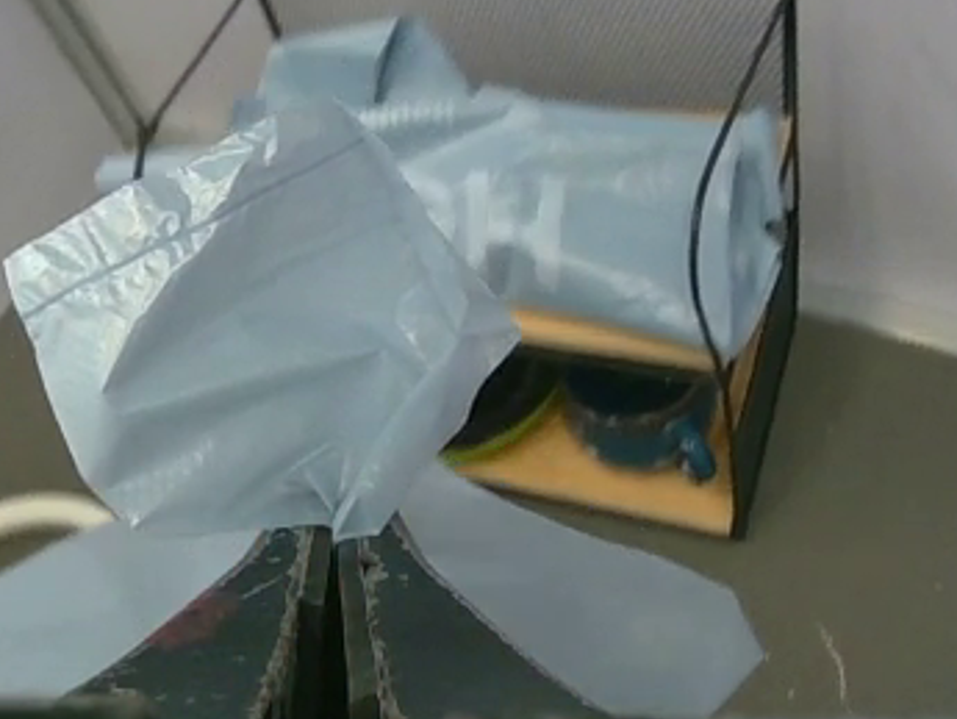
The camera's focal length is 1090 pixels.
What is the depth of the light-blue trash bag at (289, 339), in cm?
11.7
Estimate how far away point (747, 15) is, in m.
0.51
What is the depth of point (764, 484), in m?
0.61
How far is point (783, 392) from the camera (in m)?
0.64
